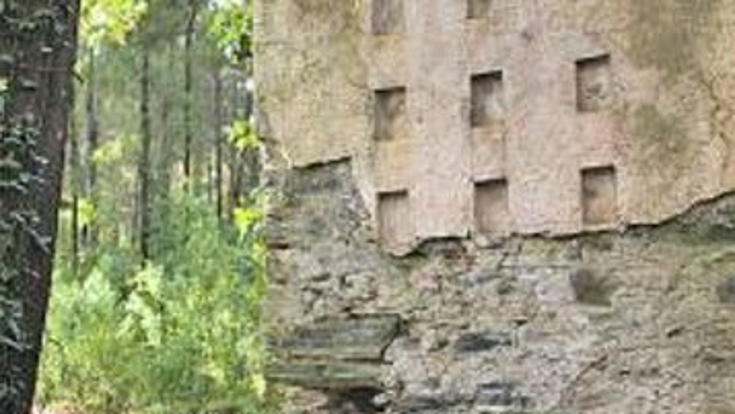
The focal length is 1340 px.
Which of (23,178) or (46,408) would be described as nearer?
(23,178)

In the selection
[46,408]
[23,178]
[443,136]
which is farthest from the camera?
[46,408]

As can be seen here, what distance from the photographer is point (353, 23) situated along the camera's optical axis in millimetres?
5743

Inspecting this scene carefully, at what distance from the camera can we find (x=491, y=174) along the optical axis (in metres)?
5.31

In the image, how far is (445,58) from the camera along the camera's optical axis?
5.48 meters

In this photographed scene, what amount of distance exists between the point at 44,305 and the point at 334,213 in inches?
59.7

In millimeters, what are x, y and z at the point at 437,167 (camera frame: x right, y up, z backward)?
(285, 157, -5428)

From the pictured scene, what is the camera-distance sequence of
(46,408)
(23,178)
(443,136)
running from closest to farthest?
(23,178) < (443,136) < (46,408)

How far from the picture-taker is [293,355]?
18.4 ft

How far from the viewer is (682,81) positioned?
4984 millimetres

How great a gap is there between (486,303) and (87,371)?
13911mm

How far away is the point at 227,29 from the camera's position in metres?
6.86

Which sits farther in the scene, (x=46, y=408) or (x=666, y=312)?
(x=46, y=408)

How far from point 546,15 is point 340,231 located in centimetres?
123

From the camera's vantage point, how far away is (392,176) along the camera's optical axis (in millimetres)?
5526

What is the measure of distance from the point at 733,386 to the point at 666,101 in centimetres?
109

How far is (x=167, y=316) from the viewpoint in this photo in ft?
62.6

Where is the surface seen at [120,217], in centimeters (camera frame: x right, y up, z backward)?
(-626, -28, -3423)

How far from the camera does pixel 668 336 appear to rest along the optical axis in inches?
194

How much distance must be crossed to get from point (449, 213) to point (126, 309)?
14.5 metres

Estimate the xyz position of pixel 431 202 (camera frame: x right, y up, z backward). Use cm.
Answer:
(26, 2, -541)

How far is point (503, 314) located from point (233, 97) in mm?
27316
